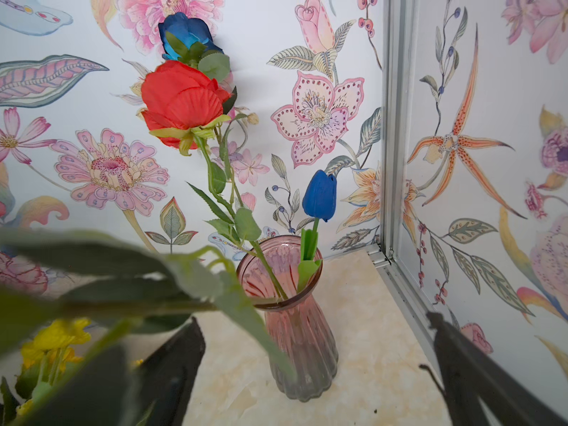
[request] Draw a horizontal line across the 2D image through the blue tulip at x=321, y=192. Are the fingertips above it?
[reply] no
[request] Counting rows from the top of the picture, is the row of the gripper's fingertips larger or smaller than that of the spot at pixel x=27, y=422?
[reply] smaller
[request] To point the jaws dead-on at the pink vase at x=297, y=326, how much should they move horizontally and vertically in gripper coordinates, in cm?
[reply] 2.4 cm to the left and 15.5 cm down
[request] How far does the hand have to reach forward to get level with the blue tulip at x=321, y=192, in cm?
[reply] 14.0 cm
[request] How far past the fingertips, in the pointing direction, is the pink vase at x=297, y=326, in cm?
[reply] 12.7 cm
